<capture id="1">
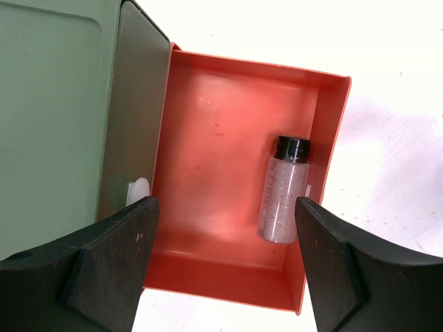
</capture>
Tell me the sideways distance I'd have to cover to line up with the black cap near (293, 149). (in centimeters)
right by 5.1
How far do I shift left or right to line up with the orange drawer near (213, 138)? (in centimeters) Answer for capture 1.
left by 1.5
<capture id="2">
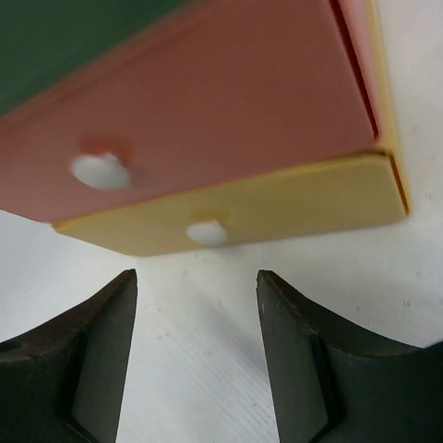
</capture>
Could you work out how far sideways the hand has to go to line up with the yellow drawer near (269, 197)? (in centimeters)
right by 3.3
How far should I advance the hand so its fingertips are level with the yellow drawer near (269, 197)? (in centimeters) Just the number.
3.4
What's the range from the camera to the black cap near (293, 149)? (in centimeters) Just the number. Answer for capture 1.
23.0
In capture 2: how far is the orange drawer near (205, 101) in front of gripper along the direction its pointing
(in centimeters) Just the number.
1.6
